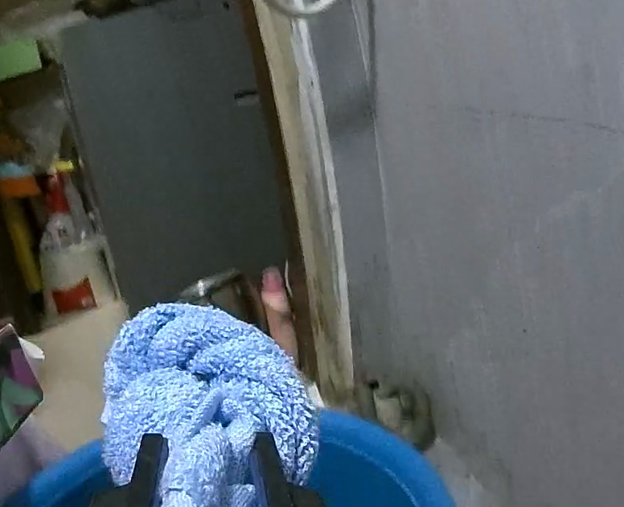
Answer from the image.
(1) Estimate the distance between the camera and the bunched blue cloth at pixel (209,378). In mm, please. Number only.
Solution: 140
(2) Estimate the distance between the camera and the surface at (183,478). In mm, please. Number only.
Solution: 92
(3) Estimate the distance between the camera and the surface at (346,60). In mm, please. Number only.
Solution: 780
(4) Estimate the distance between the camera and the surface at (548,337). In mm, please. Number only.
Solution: 542
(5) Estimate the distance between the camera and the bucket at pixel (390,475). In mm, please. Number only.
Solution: 270
